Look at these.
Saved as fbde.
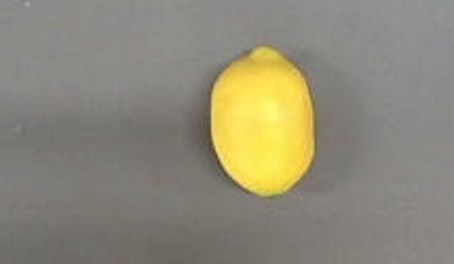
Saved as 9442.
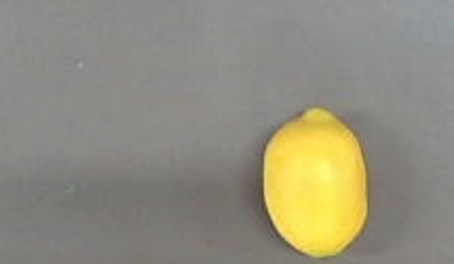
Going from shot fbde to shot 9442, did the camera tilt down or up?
up
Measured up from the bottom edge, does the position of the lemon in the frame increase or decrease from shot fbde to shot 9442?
decrease
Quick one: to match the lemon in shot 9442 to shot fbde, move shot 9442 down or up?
up
